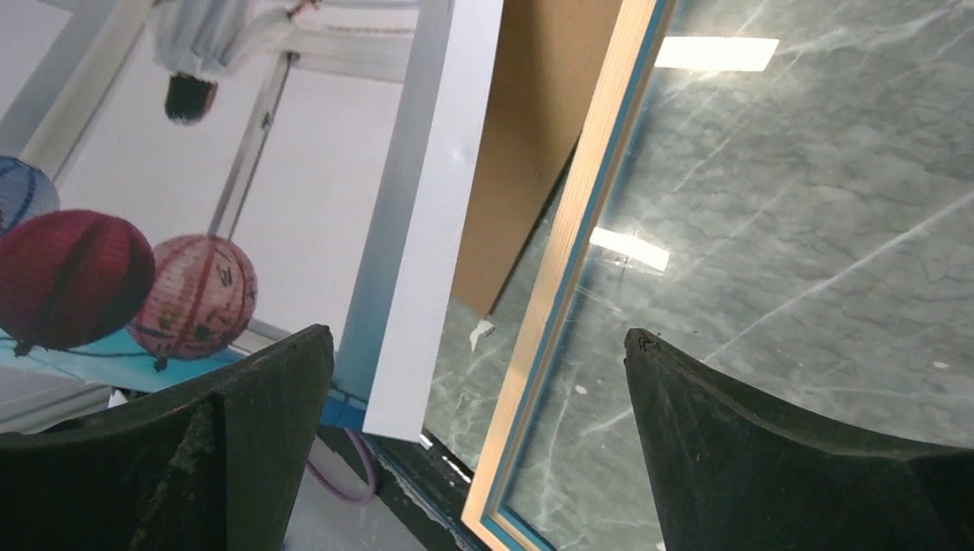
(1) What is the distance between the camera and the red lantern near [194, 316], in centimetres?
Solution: ~21.6 cm
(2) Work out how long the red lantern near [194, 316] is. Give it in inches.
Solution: ~2.3 in
